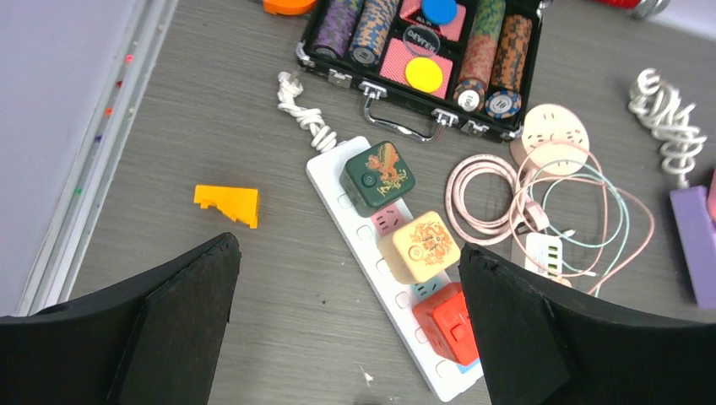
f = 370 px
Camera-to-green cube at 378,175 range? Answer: That's 0.357 metres.
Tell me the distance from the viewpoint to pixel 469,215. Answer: About 0.449 metres from the camera.
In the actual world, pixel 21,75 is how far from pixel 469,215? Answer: roughly 0.490 metres
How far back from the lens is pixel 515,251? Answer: I'd say 0.453 metres.
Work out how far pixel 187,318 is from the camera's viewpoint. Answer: 0.100 metres from the camera.
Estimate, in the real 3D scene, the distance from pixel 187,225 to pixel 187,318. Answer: They're about 0.333 metres apart.
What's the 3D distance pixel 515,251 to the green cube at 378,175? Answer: Roughly 0.218 metres in a straight line.
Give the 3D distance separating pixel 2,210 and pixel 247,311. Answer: Looks like 0.259 metres.
